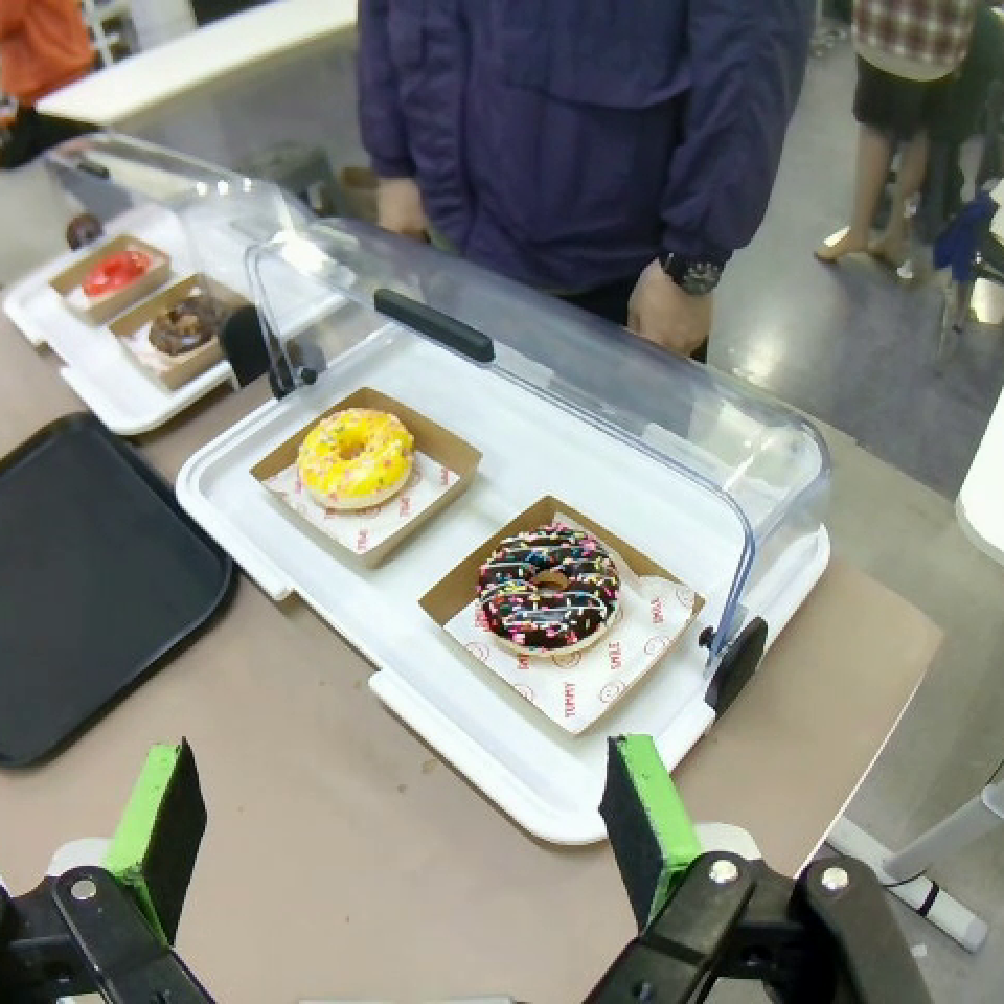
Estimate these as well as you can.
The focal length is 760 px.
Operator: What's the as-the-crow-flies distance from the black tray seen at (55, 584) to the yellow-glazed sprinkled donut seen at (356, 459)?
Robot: 28.5 cm
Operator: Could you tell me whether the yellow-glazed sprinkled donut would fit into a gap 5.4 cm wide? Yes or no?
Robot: No
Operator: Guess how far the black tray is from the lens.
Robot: 58.7 cm
